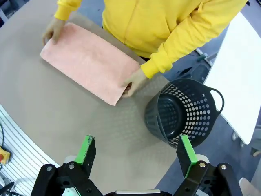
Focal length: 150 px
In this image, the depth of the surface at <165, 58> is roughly 488 mm.
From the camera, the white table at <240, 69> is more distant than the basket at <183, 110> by 193 mm.
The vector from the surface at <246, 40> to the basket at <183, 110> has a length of 1002 mm.
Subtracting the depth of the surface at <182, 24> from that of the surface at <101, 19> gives 1174 mm.
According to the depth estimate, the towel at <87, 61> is 574 mm from the camera.
